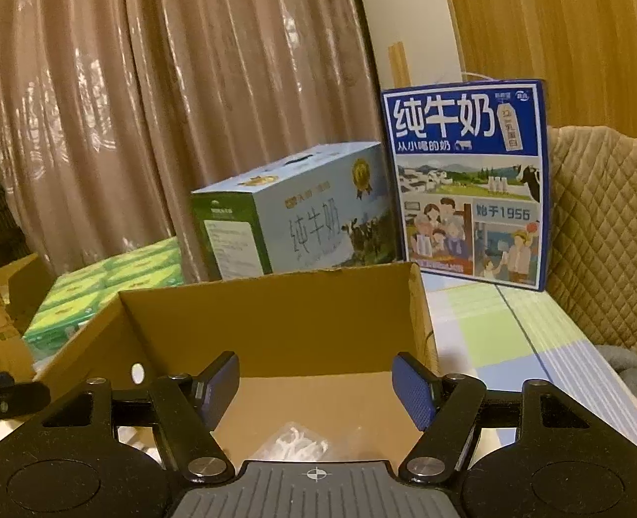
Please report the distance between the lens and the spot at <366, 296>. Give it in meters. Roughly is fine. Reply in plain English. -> In camera coordinates, the spot at <366, 296> has a depth of 0.34m.
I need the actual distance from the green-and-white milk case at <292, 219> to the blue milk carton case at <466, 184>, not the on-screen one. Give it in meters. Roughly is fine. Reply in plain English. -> The distance from the green-and-white milk case at <292, 219> to the blue milk carton case at <466, 184> is 0.23m.
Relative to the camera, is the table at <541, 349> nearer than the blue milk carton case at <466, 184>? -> yep
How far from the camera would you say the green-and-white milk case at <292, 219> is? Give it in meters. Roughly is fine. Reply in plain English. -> Seen from the camera, the green-and-white milk case at <292, 219> lies at a depth of 0.43m.
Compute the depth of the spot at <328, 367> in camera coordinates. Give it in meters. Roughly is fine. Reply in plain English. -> The depth at the spot at <328, 367> is 0.39m.
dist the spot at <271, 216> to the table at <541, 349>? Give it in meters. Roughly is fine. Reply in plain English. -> The direct distance between the spot at <271, 216> and the table at <541, 349> works out to 0.34m.
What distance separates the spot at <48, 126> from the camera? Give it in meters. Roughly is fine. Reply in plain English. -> The camera's distance to the spot at <48, 126> comes out to 1.26m.
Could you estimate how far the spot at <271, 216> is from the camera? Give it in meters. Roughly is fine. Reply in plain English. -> Seen from the camera, the spot at <271, 216> lies at a depth of 0.40m.
